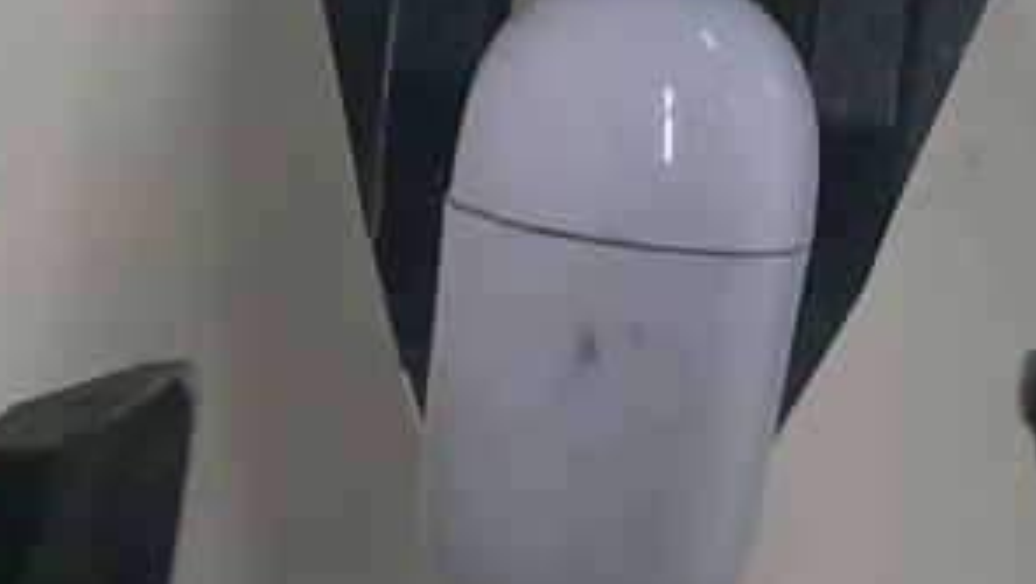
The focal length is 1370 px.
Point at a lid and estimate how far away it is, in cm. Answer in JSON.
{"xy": [638, 117], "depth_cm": 8.0}
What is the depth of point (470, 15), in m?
0.100
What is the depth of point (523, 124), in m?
0.082
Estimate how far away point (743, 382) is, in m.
0.083
